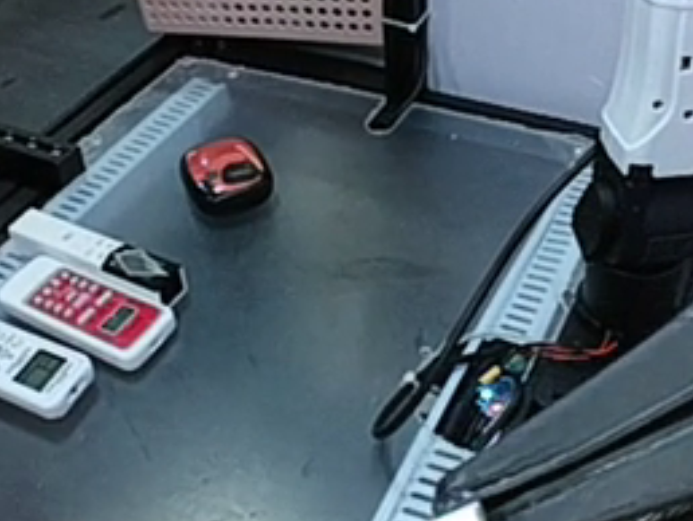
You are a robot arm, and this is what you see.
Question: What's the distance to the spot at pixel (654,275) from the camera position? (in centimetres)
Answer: About 53.1 cm.

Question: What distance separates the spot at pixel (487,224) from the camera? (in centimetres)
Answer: 68.0 cm from the camera.

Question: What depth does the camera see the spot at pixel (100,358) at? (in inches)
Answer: Roughly 23.2 in from the viewpoint.

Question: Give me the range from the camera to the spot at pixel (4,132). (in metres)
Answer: Looks like 0.776 m.

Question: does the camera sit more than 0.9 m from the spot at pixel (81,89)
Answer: Yes.

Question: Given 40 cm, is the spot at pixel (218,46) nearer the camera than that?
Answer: No.

